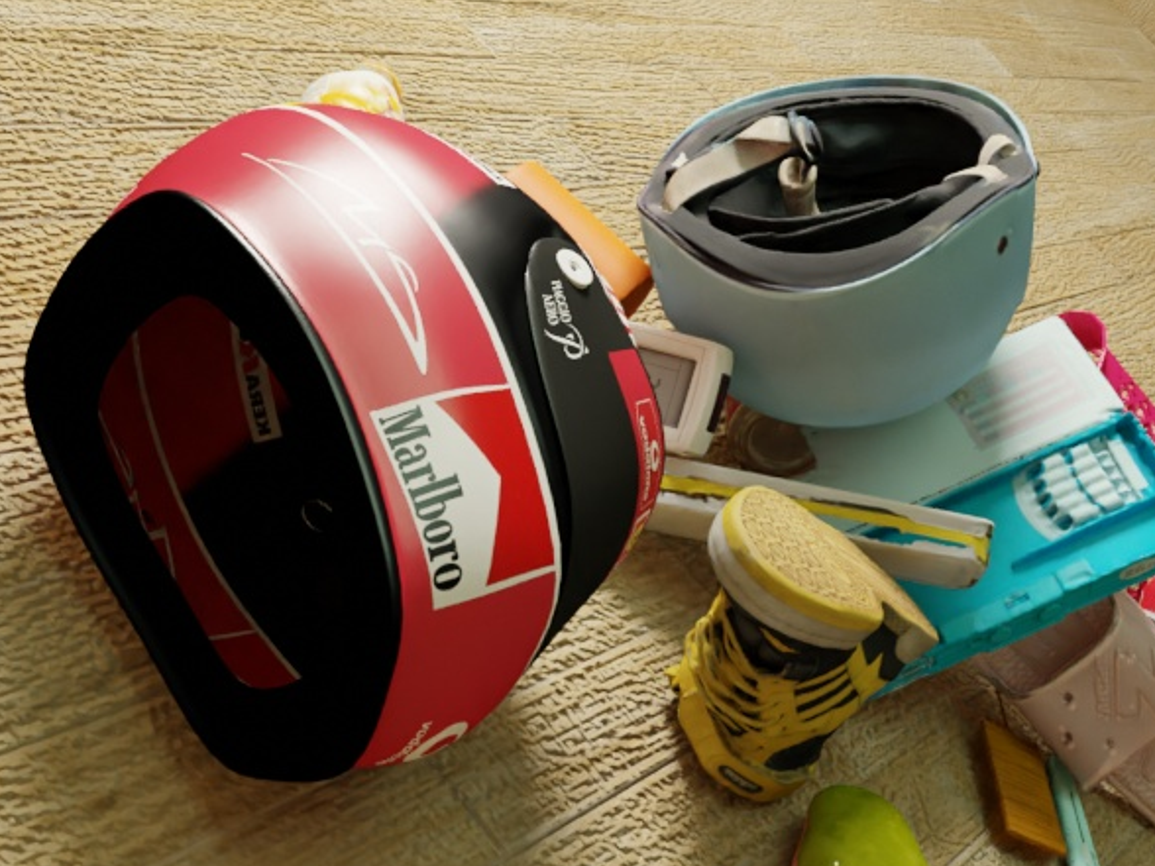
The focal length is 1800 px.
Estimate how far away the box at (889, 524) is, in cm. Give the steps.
Endpoints: (661, 493), (989, 557)
Real span ~ 17.6 cm
Span in the image = sqrt((989 - 661)**2 + (557 - 493)**2) = 334 px
Distance from the camera = focal length * real span / span in the image = 1800 * 17.6 / 334 = 94.9 cm
